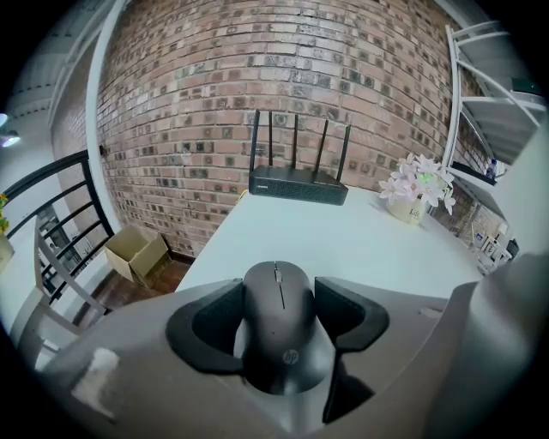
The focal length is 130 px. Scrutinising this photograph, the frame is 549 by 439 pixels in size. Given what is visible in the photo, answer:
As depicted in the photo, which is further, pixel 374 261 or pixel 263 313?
pixel 374 261

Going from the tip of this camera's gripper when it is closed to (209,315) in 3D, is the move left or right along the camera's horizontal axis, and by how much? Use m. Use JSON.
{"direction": "left", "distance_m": 0.041}

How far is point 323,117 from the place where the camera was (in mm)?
410

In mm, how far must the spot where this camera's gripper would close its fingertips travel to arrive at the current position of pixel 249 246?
73

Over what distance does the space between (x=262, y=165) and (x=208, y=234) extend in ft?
1.916

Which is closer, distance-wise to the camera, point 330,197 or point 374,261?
point 374,261

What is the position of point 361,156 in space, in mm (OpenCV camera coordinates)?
(362, -255, 465)

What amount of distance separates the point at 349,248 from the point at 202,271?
0.204 meters

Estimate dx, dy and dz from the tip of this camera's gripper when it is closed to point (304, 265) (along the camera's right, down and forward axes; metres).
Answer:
(0.026, 0.007, 0.040)

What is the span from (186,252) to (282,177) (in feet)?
3.278

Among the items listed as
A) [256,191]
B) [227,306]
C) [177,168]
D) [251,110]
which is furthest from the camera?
[177,168]

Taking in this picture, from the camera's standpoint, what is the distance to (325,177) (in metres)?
0.370

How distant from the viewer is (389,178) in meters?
0.259

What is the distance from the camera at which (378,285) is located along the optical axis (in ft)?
0.413

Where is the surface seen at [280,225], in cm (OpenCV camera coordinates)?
(0.7, 1.5, 21.7)

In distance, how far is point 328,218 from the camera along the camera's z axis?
0.836 feet

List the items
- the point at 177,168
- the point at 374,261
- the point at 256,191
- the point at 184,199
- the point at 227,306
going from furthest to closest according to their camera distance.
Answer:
1. the point at 184,199
2. the point at 177,168
3. the point at 256,191
4. the point at 374,261
5. the point at 227,306

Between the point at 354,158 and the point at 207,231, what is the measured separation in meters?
0.873

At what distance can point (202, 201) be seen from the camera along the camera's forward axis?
637 mm

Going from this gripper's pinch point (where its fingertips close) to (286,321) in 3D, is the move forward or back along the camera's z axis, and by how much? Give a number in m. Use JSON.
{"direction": "back", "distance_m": 0.041}

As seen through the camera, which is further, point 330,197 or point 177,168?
point 177,168

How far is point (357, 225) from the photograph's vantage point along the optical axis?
0.796 feet

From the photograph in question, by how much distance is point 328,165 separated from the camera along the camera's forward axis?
50.4cm

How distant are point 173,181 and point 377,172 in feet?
3.393

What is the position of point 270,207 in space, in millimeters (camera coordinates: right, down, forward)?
(-13, -19, 268)

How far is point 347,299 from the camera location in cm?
5.4

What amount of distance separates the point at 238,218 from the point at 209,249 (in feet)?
0.261
